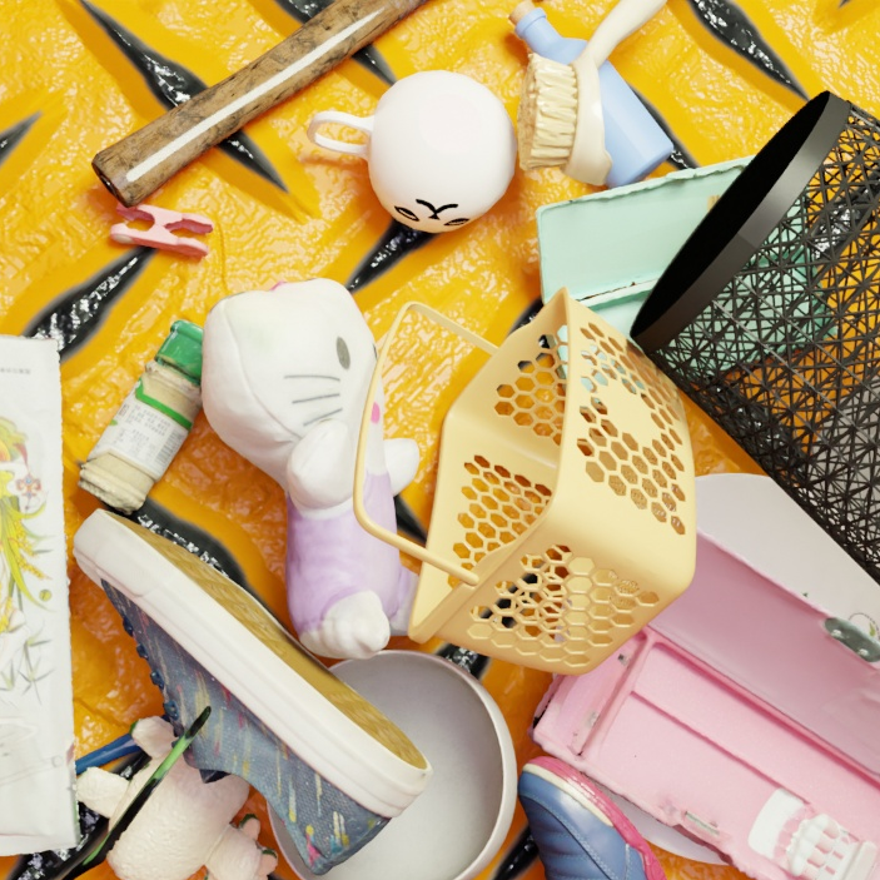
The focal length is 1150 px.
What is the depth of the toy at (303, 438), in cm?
62.5
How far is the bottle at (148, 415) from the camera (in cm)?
64.1
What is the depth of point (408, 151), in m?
0.64
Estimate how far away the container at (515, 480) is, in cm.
59.9
